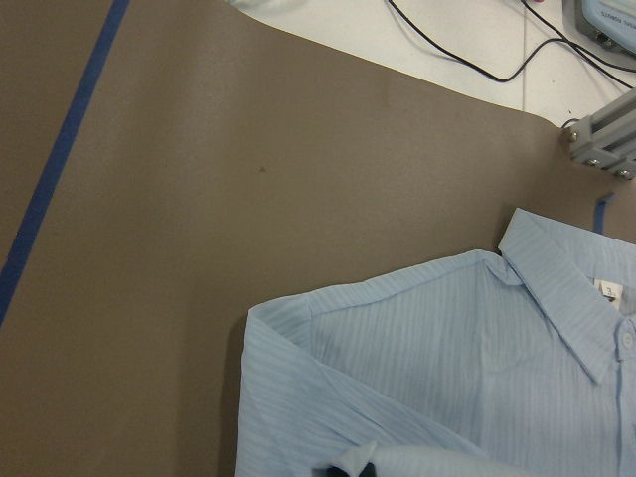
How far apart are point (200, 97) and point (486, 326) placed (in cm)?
25.3

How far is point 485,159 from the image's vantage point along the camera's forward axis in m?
0.368

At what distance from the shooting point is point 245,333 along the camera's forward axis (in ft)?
0.894

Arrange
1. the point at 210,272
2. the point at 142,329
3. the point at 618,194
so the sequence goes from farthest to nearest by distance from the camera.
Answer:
the point at 618,194 > the point at 210,272 > the point at 142,329

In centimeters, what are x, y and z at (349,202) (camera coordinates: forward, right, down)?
(32.3, 2.2, -2.7)

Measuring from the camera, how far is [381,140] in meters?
0.346

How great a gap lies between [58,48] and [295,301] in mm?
223

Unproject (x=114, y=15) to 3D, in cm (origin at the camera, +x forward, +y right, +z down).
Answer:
(31.3, -13.8, -15.4)

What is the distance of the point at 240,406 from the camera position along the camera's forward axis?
264 millimetres

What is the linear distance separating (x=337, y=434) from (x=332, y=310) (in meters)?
0.074

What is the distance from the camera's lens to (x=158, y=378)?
0.257 meters

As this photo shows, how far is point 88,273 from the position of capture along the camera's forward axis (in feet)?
0.861

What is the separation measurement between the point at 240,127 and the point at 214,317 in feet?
0.427

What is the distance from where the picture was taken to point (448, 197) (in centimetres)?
34.8

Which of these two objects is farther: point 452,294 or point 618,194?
point 618,194

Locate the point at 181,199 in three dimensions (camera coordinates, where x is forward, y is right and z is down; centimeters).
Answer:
(29.0, -8.6, -2.6)

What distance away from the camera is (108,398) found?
0.810ft

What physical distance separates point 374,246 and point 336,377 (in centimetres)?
9.1

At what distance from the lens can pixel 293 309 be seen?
0.288 m

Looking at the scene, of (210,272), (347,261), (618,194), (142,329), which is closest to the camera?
(142,329)

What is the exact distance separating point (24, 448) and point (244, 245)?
156 mm

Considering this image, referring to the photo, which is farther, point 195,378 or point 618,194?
point 618,194

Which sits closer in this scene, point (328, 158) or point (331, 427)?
point (331, 427)
